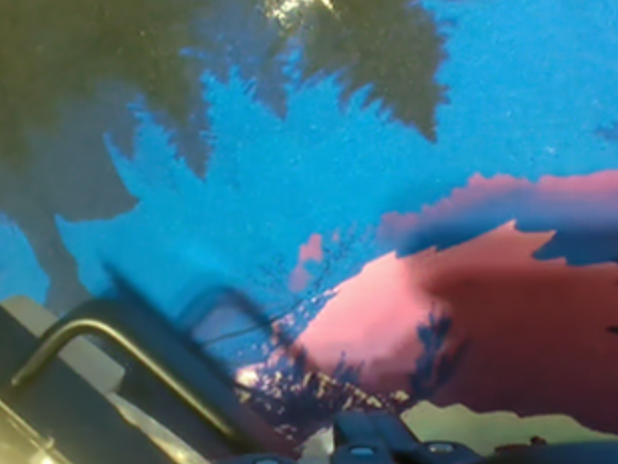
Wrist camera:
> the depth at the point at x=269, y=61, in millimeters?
The depth is 350 millimeters.
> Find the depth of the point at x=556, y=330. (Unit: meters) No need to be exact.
Roughly 0.36 meters.
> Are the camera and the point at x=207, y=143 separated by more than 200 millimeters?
Yes.
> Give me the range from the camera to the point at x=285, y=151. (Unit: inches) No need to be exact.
14 inches or so.
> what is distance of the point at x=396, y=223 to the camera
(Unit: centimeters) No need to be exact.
36 centimeters, roughly.
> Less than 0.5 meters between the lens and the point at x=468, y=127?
Yes.
